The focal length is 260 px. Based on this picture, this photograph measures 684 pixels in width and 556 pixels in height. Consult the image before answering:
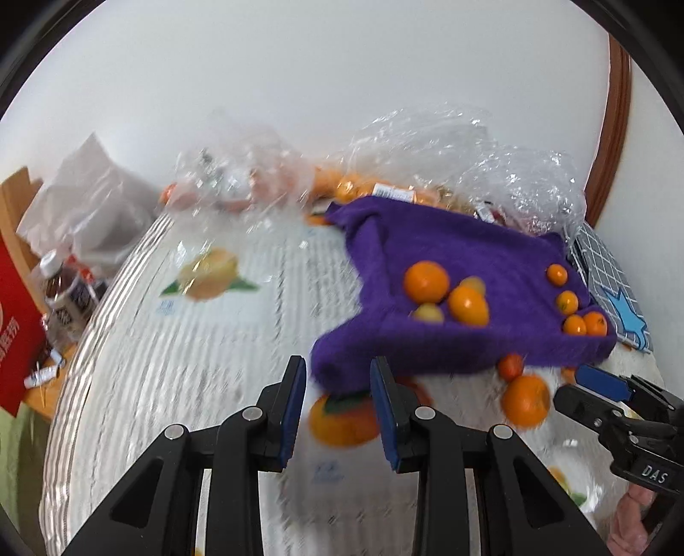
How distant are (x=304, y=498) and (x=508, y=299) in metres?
0.271

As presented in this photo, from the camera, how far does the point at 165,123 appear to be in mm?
306

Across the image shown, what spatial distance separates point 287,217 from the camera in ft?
0.964

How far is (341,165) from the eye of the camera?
353 mm

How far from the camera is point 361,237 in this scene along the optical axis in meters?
0.243

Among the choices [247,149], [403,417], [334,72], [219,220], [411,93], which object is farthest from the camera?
[411,93]

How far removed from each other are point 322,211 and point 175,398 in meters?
0.279

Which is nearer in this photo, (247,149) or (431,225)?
(247,149)

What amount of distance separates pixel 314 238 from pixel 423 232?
13.8 centimetres

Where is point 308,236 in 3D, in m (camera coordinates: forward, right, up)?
(0.285, -0.032, 0.066)

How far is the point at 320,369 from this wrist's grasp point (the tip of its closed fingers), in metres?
0.027

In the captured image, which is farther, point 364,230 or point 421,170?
point 421,170

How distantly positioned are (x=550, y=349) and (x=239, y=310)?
0.881 ft

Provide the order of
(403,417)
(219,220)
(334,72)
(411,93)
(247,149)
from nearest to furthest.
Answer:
(403,417) < (219,220) < (247,149) < (334,72) < (411,93)

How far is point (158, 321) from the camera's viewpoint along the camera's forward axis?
0.173 m

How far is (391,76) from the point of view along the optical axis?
1.013ft

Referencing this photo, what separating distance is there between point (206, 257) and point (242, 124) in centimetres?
27.4

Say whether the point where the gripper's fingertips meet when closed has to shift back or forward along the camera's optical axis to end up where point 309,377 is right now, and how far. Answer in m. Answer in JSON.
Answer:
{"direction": "forward", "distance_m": 0.031}

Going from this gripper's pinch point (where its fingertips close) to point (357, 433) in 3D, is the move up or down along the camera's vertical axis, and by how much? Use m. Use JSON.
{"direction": "down", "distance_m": 0.045}

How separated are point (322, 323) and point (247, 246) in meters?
0.122

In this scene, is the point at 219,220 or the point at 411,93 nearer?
the point at 219,220

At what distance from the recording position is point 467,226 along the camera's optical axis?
12.64 inches

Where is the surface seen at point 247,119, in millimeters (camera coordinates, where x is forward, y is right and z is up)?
(338, -146, 285)

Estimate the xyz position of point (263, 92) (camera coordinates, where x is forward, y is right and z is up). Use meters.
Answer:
(0.310, -0.116, 0.321)

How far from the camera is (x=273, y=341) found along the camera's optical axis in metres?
0.179

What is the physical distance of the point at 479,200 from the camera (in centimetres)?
35.6

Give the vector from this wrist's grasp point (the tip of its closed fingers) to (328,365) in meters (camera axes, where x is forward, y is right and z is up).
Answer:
(0.024, -0.005, -0.007)
